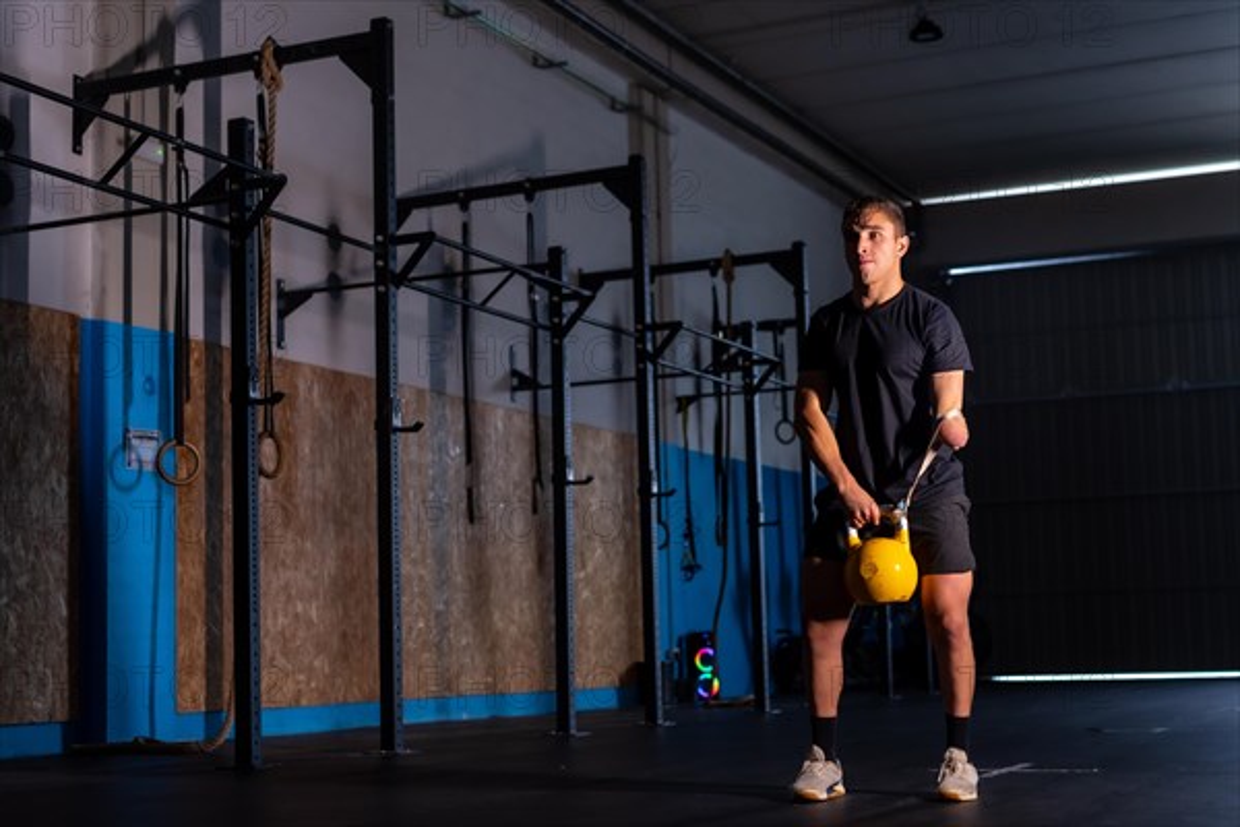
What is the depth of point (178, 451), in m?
6.078
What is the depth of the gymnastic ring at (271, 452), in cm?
612.1
